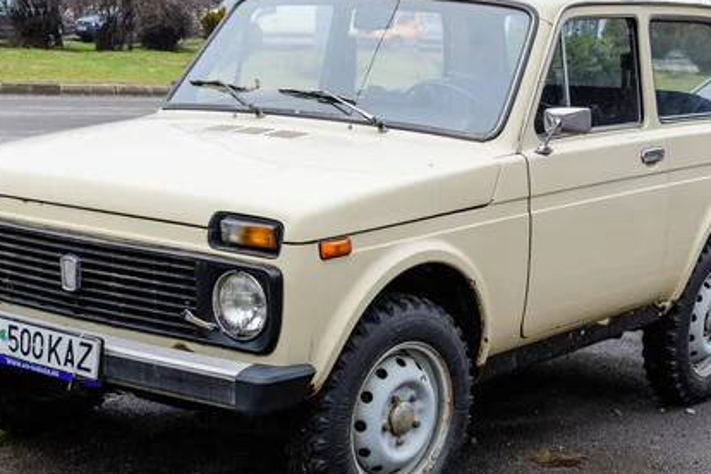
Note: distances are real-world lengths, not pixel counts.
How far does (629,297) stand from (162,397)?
227cm

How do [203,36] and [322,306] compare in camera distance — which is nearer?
[322,306]

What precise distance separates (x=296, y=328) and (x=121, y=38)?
33672 millimetres

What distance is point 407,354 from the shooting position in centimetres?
453

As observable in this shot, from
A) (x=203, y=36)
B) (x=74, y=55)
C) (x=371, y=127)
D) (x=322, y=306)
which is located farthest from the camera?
(x=203, y=36)

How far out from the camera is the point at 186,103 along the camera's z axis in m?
5.64

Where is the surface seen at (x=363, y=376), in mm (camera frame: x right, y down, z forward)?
(25, 453, 4275)

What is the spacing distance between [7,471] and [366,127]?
1.88 meters

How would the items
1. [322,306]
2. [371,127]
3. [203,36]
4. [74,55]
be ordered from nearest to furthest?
[322,306], [371,127], [74,55], [203,36]

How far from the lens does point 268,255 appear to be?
13.1ft

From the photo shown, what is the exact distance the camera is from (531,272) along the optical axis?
4.97 m

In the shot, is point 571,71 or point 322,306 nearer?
point 322,306

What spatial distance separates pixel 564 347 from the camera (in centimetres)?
544

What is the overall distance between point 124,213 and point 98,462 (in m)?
1.30

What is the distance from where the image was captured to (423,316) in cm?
444

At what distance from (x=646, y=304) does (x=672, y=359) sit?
0.44 m

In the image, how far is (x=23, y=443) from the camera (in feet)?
17.2

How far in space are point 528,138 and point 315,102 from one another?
2.83 feet

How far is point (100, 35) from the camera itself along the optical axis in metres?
36.3

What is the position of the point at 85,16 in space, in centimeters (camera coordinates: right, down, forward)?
(-831, -678, 4041)

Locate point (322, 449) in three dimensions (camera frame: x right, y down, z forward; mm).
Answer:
(-107, 678, 4221)

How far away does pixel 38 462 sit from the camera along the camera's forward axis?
503 centimetres
